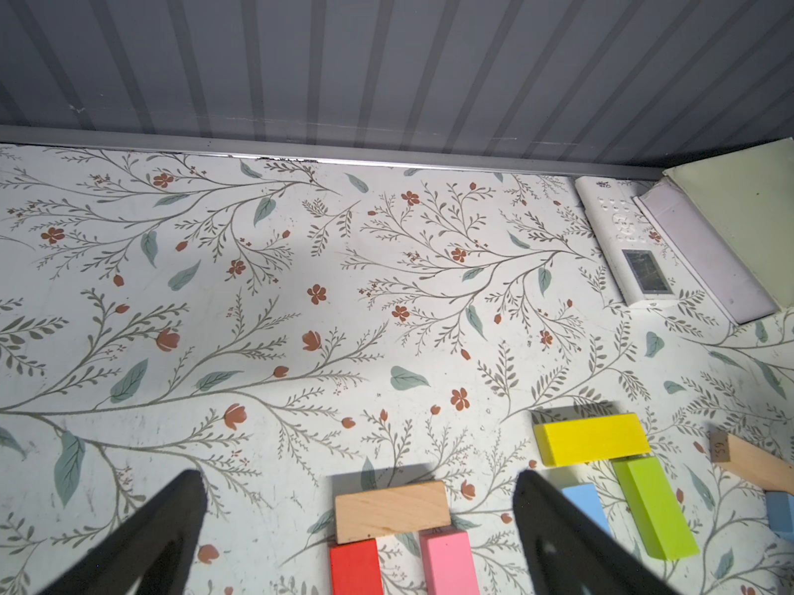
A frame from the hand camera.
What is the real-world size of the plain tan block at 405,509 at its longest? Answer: 7 cm
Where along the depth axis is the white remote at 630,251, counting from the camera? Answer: 35 cm
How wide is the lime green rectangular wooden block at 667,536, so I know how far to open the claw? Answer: 3 cm
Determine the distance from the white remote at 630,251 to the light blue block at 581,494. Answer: 25 cm
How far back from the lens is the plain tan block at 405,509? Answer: 22 cm
